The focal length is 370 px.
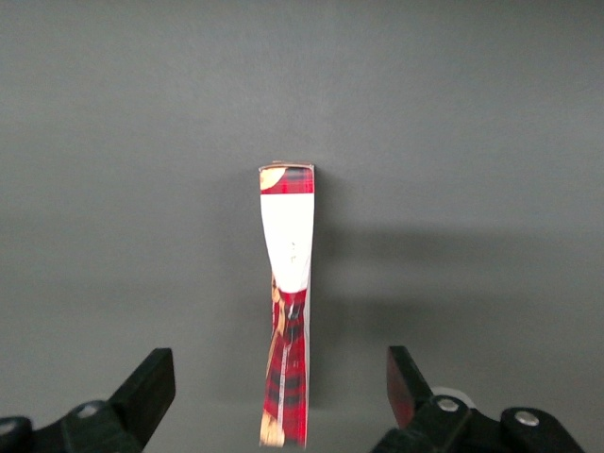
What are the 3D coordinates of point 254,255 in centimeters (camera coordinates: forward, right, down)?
(36.6, -5.0, 2.4)

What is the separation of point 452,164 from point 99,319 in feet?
1.301

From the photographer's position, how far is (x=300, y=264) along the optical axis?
0.902ft

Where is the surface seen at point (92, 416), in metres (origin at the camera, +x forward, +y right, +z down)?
(0.100, -0.058, 0.051)

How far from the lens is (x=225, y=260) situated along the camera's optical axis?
370 mm

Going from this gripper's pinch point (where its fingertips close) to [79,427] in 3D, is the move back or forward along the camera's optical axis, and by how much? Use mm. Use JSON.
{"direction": "back", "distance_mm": 67}

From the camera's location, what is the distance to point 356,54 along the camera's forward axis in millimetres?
320

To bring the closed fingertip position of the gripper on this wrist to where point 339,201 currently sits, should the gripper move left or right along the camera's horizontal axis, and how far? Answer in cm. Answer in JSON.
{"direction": "right", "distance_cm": 4.5}

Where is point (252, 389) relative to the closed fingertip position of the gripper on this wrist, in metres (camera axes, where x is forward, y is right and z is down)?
(0.234, -0.045, 0.120)

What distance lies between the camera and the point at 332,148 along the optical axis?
1.110 feet

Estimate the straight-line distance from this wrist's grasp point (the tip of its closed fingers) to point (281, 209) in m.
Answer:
0.126

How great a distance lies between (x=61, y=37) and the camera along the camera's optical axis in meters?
0.341

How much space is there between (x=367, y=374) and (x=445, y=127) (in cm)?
25.5

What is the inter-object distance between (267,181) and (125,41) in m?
0.207

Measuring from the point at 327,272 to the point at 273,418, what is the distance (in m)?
0.138

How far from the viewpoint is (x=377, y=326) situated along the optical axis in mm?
369

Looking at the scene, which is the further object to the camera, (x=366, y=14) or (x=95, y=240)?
(x=95, y=240)

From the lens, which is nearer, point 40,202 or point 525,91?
point 525,91

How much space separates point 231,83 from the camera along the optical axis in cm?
33.5

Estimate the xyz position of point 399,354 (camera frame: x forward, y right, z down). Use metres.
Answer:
(0.135, 0.035, 0.045)

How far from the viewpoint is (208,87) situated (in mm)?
337

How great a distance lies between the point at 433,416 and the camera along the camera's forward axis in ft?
0.322

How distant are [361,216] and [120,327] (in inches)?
11.24

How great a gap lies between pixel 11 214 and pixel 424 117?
1.400ft

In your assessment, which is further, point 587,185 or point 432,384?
point 432,384
